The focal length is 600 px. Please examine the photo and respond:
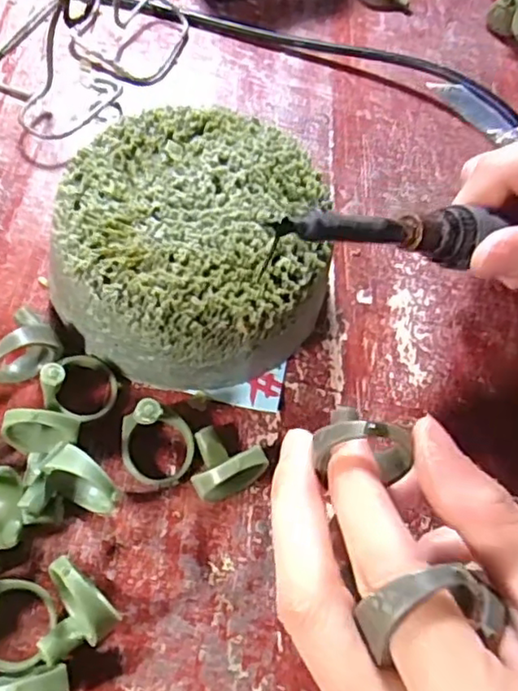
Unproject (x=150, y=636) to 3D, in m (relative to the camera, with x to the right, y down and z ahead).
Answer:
(-0.036, 0.094, 0.196)

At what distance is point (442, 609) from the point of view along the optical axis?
5.45 inches

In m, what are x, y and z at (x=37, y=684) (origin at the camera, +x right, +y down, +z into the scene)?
(-0.062, 0.094, 0.163)

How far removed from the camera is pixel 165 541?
8.19 inches

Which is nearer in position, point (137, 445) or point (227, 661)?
point (227, 661)

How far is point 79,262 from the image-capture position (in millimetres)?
200

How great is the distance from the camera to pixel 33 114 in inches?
10.71

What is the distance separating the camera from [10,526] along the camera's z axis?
191 mm

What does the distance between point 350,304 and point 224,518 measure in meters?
0.103

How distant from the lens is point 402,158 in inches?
11.63

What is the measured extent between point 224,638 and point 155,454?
6.4 cm

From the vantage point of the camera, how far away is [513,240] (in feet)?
0.696

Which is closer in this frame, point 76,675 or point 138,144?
point 76,675

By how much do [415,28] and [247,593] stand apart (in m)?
0.297

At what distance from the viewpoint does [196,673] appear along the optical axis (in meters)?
0.194

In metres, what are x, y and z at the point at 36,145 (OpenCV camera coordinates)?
(-0.104, -0.093, 0.264)

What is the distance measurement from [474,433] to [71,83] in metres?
0.240

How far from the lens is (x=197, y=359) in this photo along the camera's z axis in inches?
8.37

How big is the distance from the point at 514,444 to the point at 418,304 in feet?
0.212

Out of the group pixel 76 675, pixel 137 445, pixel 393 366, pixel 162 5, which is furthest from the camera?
pixel 162 5

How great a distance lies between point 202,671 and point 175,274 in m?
0.127

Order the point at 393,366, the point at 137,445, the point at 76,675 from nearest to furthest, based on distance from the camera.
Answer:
the point at 76,675, the point at 137,445, the point at 393,366

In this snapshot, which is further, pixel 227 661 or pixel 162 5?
pixel 162 5
